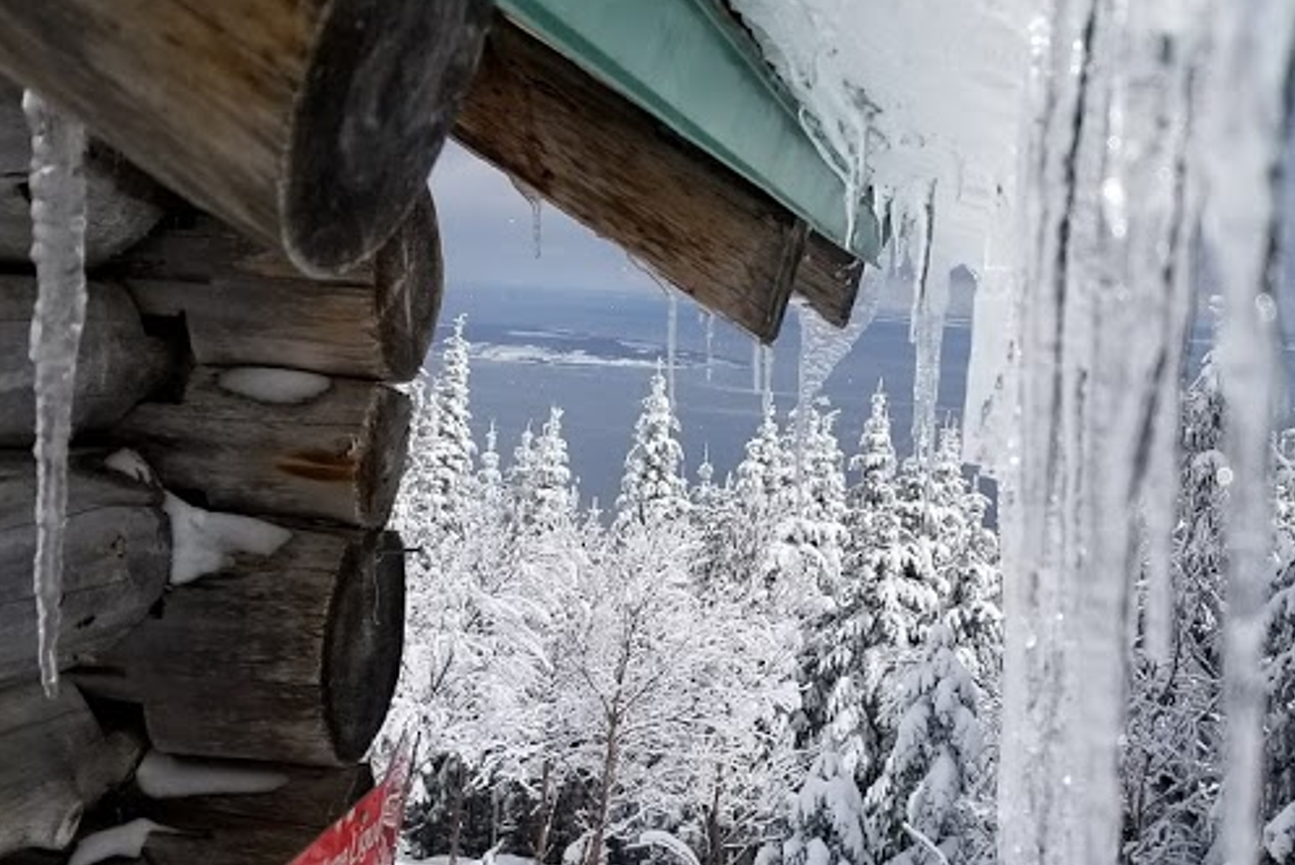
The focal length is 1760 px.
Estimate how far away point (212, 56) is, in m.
0.968
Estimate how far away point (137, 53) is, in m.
0.974
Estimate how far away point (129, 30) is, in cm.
96.9
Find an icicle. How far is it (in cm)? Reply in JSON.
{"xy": [58, 351], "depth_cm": 131.6}
